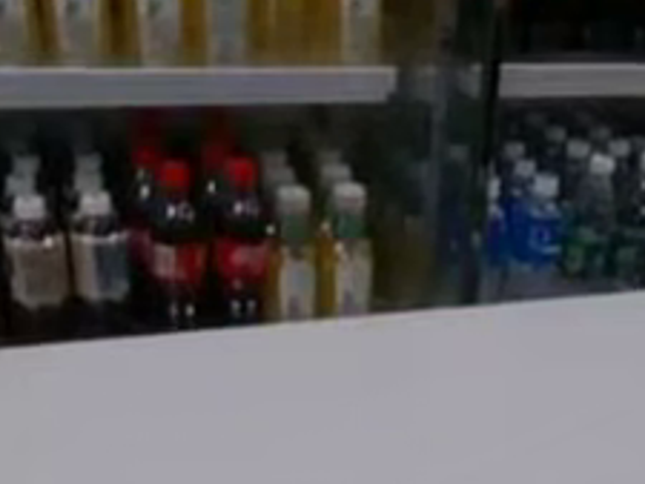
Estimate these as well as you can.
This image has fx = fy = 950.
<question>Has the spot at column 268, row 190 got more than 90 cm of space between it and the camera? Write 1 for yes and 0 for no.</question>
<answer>1</answer>
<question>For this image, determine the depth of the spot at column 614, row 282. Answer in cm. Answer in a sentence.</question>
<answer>The estimated depth of the spot at column 614, row 282 from the camera is 130.0 cm.</answer>
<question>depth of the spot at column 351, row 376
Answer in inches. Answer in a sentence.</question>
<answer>In this image, the depth of the spot at column 351, row 376 is roughly 14.4 in.</answer>
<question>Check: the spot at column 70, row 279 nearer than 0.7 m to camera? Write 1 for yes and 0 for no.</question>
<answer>0</answer>
